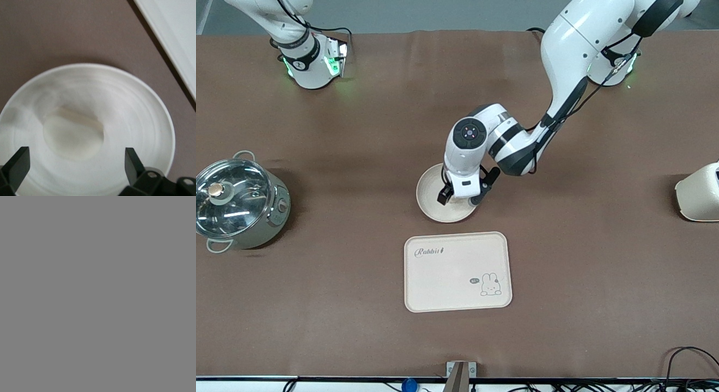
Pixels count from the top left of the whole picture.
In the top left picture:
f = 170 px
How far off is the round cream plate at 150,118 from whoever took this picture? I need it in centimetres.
19.0cm, roughly.
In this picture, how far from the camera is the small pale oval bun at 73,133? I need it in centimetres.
It's 19.5cm away.
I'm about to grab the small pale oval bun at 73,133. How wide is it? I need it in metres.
0.074m
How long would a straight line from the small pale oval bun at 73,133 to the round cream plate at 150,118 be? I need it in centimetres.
My estimate is 9.0cm.
